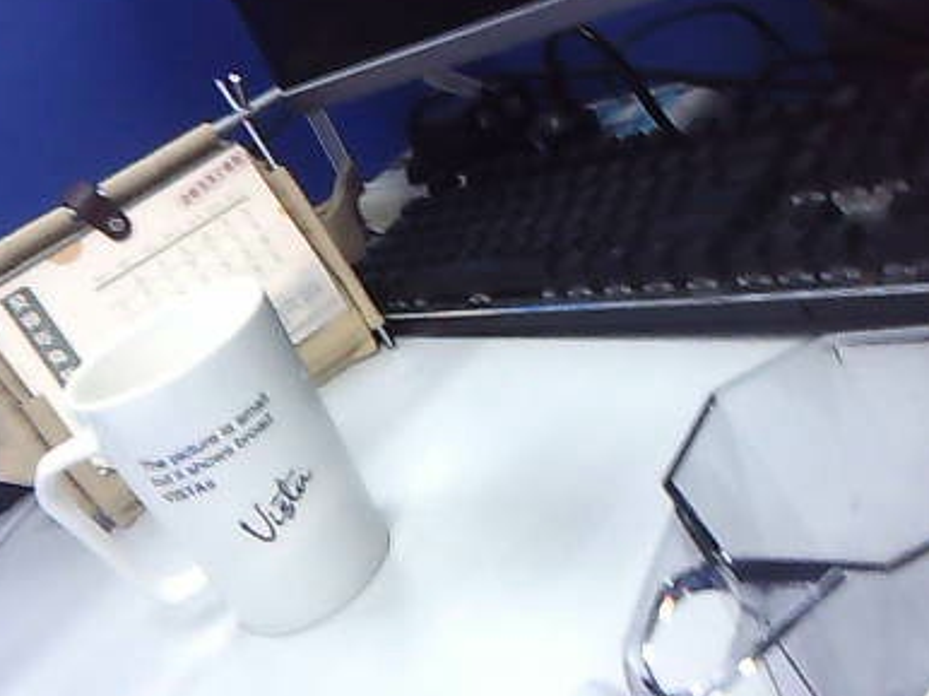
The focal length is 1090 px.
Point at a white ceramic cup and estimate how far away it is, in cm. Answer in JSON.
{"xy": [203, 408], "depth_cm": 38.3}
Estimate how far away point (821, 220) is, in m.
0.455
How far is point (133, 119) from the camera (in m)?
0.828
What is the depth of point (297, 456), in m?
0.407
